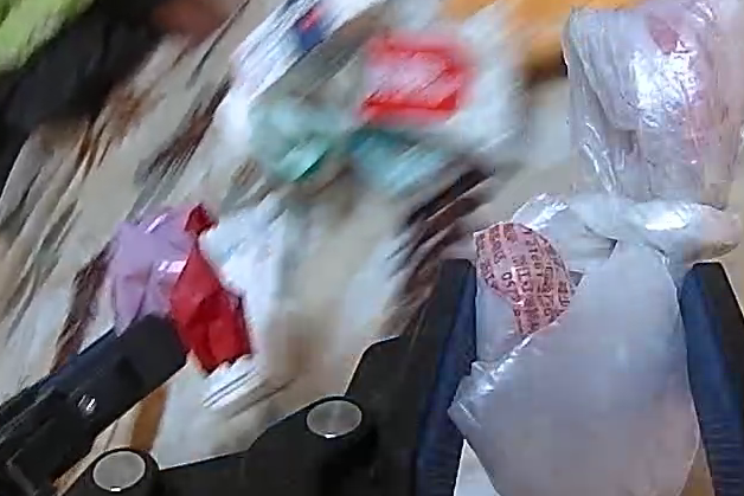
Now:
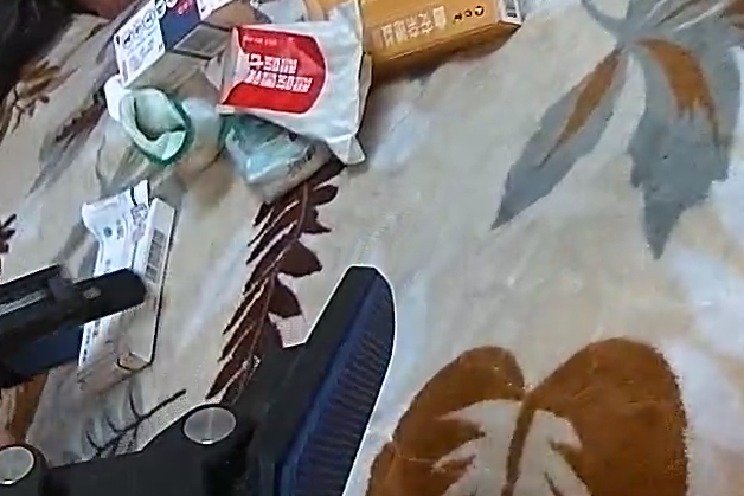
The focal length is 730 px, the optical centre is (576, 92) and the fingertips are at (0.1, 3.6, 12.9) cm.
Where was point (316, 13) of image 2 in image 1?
[457, 18]
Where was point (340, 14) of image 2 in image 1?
[485, 18]
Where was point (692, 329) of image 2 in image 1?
out of view
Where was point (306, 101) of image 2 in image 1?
[453, 106]
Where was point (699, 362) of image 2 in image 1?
out of view
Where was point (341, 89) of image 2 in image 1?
[493, 91]
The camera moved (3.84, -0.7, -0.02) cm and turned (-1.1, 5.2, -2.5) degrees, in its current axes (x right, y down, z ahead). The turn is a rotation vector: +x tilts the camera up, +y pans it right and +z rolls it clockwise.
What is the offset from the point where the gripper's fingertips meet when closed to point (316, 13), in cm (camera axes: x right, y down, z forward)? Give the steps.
Same point in image 1: (457, 18)
Lens distortion: too large to triangulate
Estimated depth ≈ 34.3 cm
Right of the camera ≈ -12.8 cm
Down from the camera ≈ -3.9 cm
Offset = (right, down, depth) − fingertips = (-12.8, -3.9, 34.3) − (0.1, 3.6, 12.9) = (-12.9, -7.5, 21.4) cm
Is that point where the fingertips would close? no
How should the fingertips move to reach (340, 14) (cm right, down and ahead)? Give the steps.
Same point in image 1: (485, 18)
Lens distortion: too large to triangulate
Estimated depth ≈ 31.6 cm
Right of the camera ≈ -10.6 cm
Down from the camera ≈ -3.5 cm
Offset = (right, down, depth) − fingertips = (-10.6, -3.5, 31.6) − (0.1, 3.6, 12.9) = (-10.7, -7.1, 18.7) cm
Is that point where the fingertips would close? no
